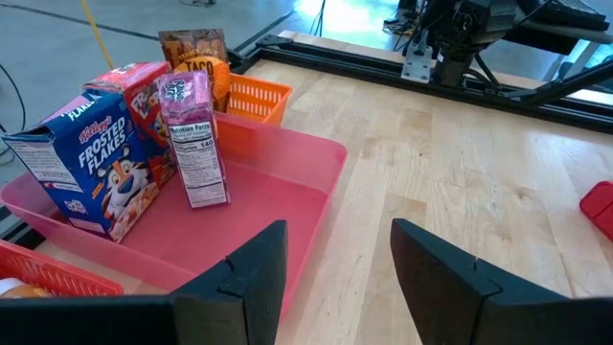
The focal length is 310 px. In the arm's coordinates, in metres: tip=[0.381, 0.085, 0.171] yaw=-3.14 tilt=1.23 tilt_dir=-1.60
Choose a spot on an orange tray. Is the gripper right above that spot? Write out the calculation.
Orange tray: at (254, 96)
Going straight down, the gripper lands: below the image
Offset right in the image ≈ -0.080 m
Offset up in the image ≈ 0.344 m
Image right, in the arm's axes = (cos(yaw), sin(yaw)) = (cos(-3.14), sin(-3.14)) = (-1.000, -0.002)
Image up, in the arm's axes = (-sin(yaw), cos(yaw)) = (0.002, -1.000)
Move = offset right · image right + offset up · image up = -0.080 · (-1.000, -0.002) + 0.344 · (0.002, -1.000) = (0.081, -0.344) m
Target = tip + move = (0.381, 0.085) + (0.081, -0.344) = (0.462, -0.259) m
Length of the move = √(0.081² + (-0.344)²) = 0.353 m
Lined up (within 0.02 m)? 0.353 ≥ 0.02, so no
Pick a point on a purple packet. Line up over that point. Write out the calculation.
Purple packet: at (192, 135)
Going straight down, the gripper lands: below the image
Offset right in the image ≈ -0.103 m
Offset up in the image ≈ 0.149 m
Image right, in the arm's axes = (cos(yaw), sin(yaw)) = (cos(-3.14), sin(-3.14)) = (-1.000, -0.002)
Image up, in the arm's axes = (-sin(yaw), cos(yaw)) = (0.002, -1.000)
Move = offset right · image right + offset up · image up = -0.103 · (-1.000, -0.002) + 0.149 · (0.002, -1.000) = (0.103, -0.149) m
Target = tip + move = (0.381, 0.085) + (0.103, -0.149) = (0.484, -0.064) m
Length of the move = √(0.103² + (-0.149)²) = 0.181 m
Lined up before the move (within 0.02 m)? 0.181 ≥ 0.02, so no
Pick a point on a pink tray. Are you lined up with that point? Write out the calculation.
Pink tray: at (288, 205)
Going straight down, the gripper lands: below the image
Offset right in the image ≈ -0.021 m
Offset up in the image ≈ 0.173 m
Image right, in the arm's axes = (cos(yaw), sin(yaw)) = (cos(-3.14), sin(-3.14)) = (-1.000, -0.002)
Image up, in the arm's axes = (-sin(yaw), cos(yaw)) = (0.002, -1.000)
Move = offset right · image right + offset up · image up = -0.021 · (-1.000, -0.002) + 0.173 · (0.002, -1.000) = (0.021, -0.173) m
Target = tip + move = (0.381, 0.085) + (0.021, -0.173) = (0.402, -0.088) m
Length of the move = √(0.021² + (-0.173)²) = 0.174 m
Lined up (within 0.02 m)? 0.174 ≥ 0.02, so no
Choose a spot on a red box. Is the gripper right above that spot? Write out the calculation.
Red box: at (135, 91)
Going straight down, the gripper lands: below the image
Offset right in the image ≈ -0.162 m
Offset up in the image ≈ 0.186 m
Image right, in the arm's axes = (cos(yaw), sin(yaw)) = (cos(-3.14), sin(-3.14)) = (-1.000, -0.002)
Image up, in the arm's axes = (-sin(yaw), cos(yaw)) = (0.002, -1.000)
Move = offset right · image right + offset up · image up = -0.162 · (-1.000, -0.002) + 0.186 · (0.002, -1.000) = (0.162, -0.186) m
Target = tip + move = (0.381, 0.085) + (0.162, -0.186) = (0.543, -0.101) m
Length of the move = √(0.162² + (-0.186)²) = 0.247 m
Lined up (within 0.02 m)? 0.247 ≥ 0.02, so no
